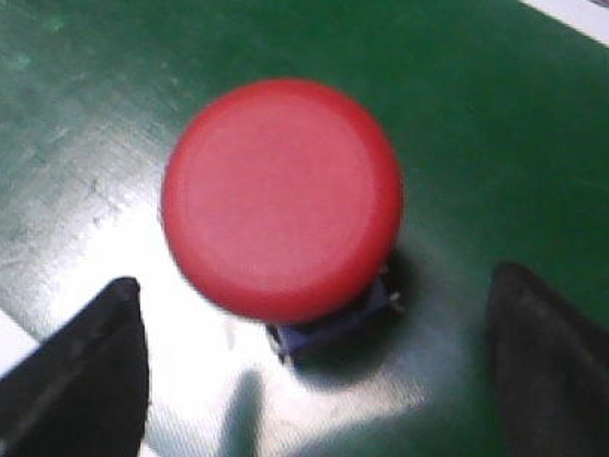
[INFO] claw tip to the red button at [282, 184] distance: 24 mm
